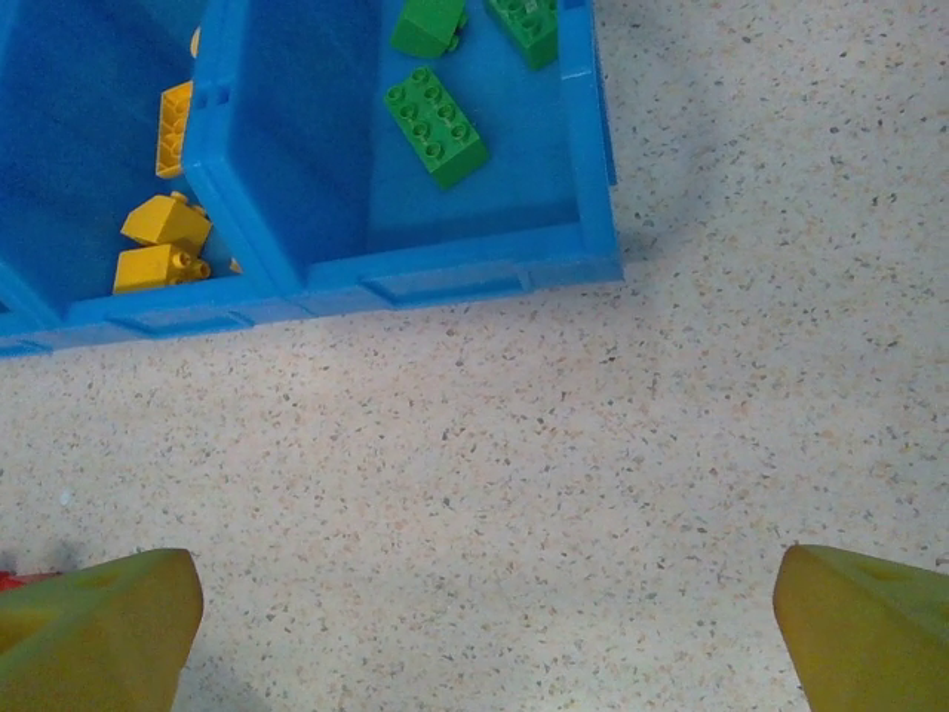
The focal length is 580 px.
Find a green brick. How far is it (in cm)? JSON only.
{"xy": [433, 129], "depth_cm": 30.5}
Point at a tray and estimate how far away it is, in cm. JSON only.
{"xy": [447, 273], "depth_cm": 24.8}
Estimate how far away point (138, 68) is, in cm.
37.1
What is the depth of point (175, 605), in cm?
8.8
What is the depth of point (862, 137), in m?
0.257
